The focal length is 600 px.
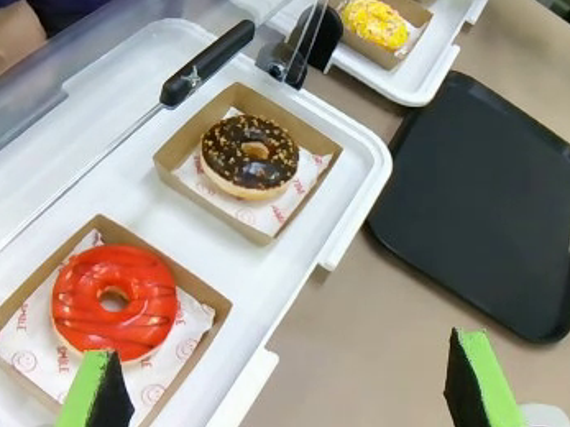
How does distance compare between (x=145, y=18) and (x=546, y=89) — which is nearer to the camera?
(x=145, y=18)

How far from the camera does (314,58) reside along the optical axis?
67.2 centimetres

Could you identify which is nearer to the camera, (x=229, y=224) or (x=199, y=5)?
(x=199, y=5)

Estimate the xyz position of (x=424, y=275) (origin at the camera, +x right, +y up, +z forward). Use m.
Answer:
(0.135, -0.060, 0.563)

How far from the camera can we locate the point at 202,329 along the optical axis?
1.485 ft

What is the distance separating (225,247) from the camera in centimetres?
50.6

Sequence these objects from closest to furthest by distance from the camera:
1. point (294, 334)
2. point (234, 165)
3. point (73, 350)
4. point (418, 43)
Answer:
point (73, 350), point (294, 334), point (234, 165), point (418, 43)

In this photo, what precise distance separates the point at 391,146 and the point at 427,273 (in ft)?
0.518

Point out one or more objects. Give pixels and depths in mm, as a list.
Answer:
- red donut [117,299]: 432 mm
- black tray [483,202]: 654 mm

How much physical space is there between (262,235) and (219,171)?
0.233 feet

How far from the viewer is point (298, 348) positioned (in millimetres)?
479

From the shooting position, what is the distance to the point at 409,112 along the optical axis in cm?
68.8

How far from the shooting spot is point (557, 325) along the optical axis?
577mm

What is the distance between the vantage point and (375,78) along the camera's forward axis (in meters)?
0.679

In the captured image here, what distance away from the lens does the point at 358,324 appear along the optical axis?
0.511m

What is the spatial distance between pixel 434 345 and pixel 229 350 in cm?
19.2

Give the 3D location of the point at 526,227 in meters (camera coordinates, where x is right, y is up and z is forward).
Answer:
(0.280, -0.019, 0.653)

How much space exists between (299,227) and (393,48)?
0.314m
